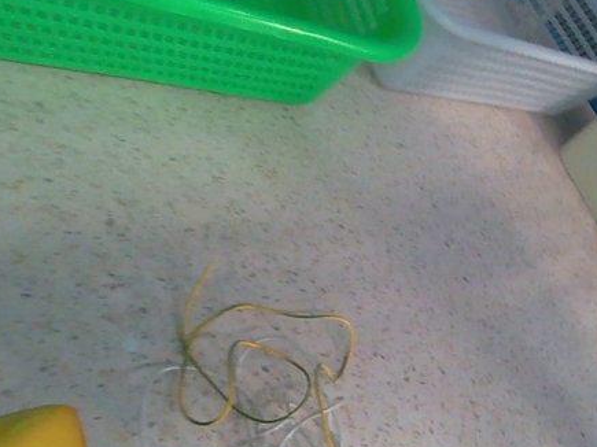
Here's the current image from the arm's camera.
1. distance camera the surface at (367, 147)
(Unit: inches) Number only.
17.1
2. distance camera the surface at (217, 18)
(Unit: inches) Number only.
11.2
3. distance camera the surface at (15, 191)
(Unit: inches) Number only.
11.4
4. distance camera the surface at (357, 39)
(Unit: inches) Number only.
12.9
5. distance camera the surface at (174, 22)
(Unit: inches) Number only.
11.8
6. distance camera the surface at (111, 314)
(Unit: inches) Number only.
10.9
